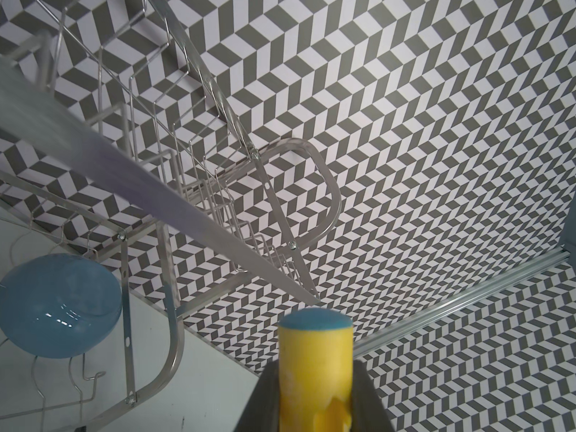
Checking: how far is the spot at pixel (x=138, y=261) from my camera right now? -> I'd estimate 43.9 cm.
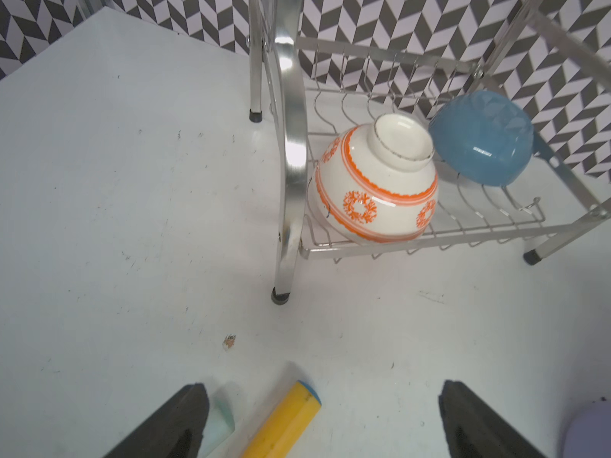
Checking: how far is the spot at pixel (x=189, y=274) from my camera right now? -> I'd estimate 22.9 cm.
